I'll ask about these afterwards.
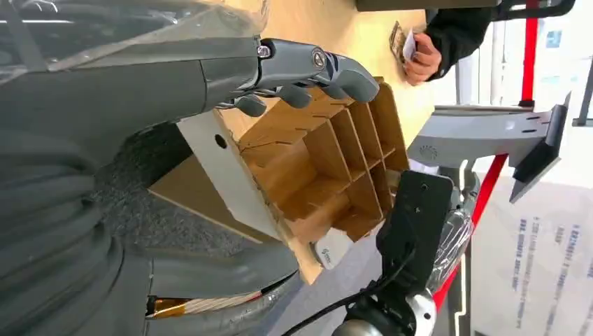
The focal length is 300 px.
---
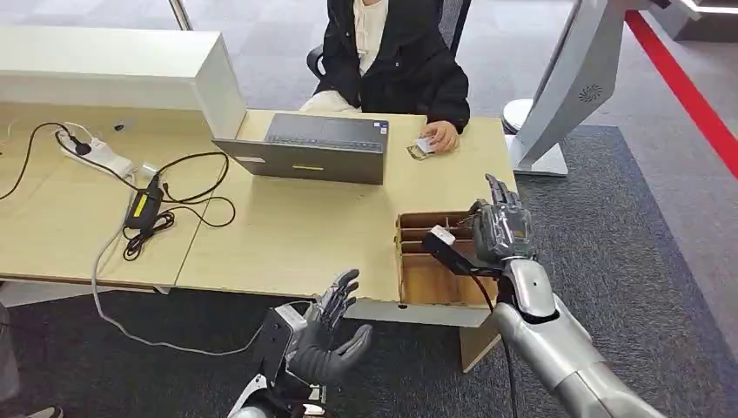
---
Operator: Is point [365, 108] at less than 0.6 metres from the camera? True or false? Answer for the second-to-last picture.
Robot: True.
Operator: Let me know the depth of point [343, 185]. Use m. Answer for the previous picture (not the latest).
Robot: 0.368 metres.
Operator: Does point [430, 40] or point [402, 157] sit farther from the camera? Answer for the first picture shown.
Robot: Point [430, 40].
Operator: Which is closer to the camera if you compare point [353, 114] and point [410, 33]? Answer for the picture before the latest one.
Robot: Point [353, 114].
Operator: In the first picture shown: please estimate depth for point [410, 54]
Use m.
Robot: 0.613 metres.
